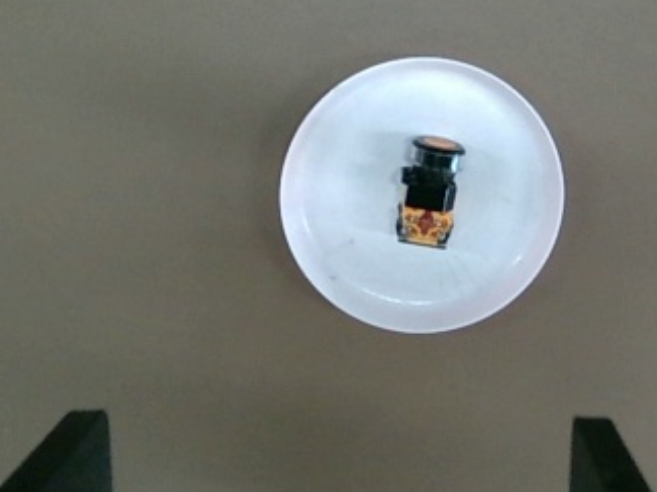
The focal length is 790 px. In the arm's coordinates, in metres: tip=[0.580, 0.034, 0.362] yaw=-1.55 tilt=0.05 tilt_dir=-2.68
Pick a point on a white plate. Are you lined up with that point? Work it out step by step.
White plate: at (350, 147)
Spot straight below the gripper: (365, 150)
Offset right in the image ≈ -0.009 m
Offset up in the image ≈ 0.002 m
Image right, in the arm's axes = (cos(yaw), sin(yaw)) = (cos(-1.55), sin(-1.55)) = (0.021, -1.000)
Image up, in the arm's axes = (-sin(yaw), cos(yaw)) = (1.000, 0.021)
Move = offset right × image right + offset up × image up = -0.009 × (0.021, -1.000) + 0.002 × (1.000, 0.021) = (0.002, 0.009) m
Target = tip + move = (0.580, 0.034) + (0.002, 0.009) = (0.582, 0.043) m
Length of the move = √(0.002² + 0.009²) = 0.009 m
Lined up (within 0.02 m)? 0.009 < 0.02, so yes
